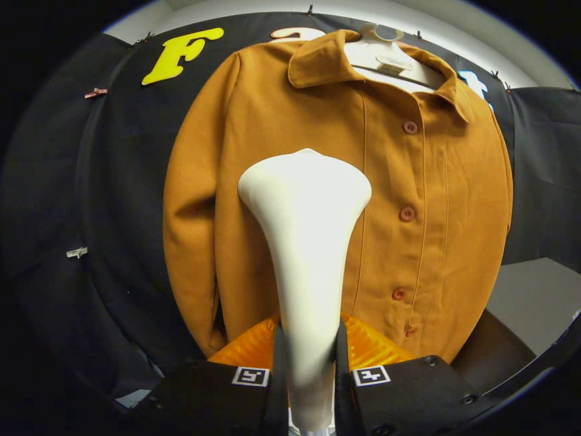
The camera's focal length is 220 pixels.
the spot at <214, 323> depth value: 21.5 centimetres
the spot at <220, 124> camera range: 18.4 centimetres
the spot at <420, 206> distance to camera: 18.4 centimetres
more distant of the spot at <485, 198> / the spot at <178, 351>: the spot at <178, 351>
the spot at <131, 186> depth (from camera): 53.4 centimetres
